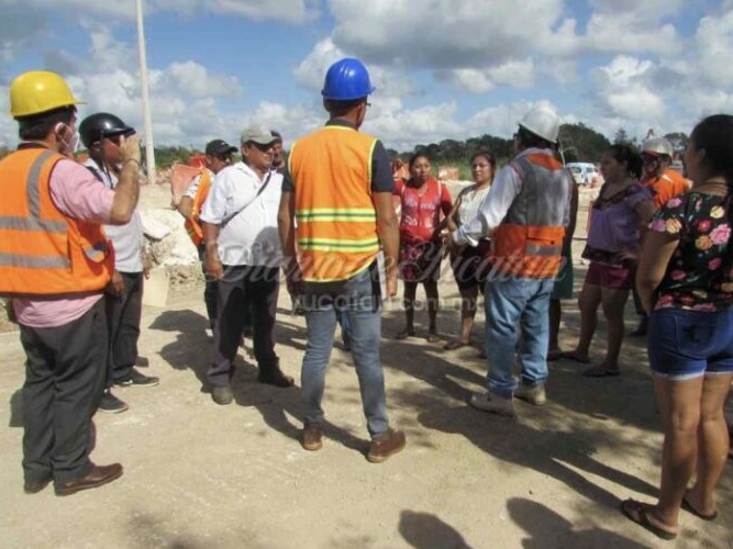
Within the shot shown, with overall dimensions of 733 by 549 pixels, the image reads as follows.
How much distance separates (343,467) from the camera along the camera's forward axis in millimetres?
3159

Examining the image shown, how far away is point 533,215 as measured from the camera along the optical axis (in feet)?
11.5

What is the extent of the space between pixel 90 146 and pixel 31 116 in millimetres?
897

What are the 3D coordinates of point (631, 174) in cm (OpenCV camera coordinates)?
(207, -79, 417)

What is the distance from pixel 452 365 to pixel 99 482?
292cm

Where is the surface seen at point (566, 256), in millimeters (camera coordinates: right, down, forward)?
(1674, -152, 4472)

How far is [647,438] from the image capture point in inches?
135

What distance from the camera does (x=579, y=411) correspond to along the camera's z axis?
384cm

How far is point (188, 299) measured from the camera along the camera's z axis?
755 cm

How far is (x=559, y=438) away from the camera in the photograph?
3.46m

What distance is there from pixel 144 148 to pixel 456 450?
49.5ft

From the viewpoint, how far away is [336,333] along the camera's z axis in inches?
232

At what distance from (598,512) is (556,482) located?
11.3 inches

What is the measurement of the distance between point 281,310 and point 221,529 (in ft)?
14.3

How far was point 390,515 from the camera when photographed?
2.70 metres

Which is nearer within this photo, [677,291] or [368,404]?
[677,291]

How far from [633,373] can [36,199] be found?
4423 mm

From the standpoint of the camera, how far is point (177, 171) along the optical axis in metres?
12.5

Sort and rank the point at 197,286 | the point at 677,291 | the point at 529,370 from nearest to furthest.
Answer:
the point at 677,291
the point at 529,370
the point at 197,286

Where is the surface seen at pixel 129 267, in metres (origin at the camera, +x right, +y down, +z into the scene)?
(-1.74, -0.05, 4.02)

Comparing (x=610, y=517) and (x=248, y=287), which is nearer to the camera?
(x=610, y=517)

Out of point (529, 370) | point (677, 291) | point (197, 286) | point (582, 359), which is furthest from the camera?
point (197, 286)
